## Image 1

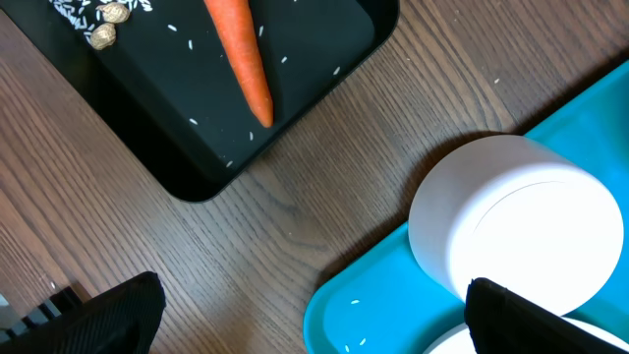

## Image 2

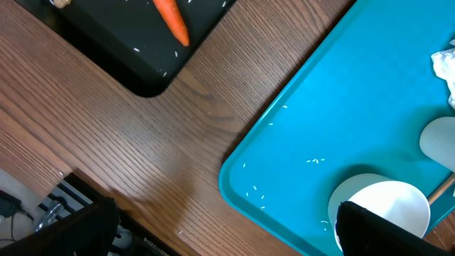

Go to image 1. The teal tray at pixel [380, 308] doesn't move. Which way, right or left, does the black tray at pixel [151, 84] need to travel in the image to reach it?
right
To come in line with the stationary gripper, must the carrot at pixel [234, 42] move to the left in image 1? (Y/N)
N.
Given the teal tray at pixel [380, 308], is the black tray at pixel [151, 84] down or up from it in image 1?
up
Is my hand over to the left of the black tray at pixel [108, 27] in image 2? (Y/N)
N.
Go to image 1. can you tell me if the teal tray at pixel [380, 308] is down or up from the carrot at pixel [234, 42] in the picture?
down
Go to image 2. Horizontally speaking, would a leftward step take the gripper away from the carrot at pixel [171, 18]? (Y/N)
N.
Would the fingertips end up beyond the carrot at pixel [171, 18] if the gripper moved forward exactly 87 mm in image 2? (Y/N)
N.
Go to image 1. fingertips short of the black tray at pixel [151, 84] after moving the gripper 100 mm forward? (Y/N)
Y.
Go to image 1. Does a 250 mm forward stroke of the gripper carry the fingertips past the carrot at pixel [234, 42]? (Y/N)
Y.
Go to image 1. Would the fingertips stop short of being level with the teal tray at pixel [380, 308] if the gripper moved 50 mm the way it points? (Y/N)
Y.
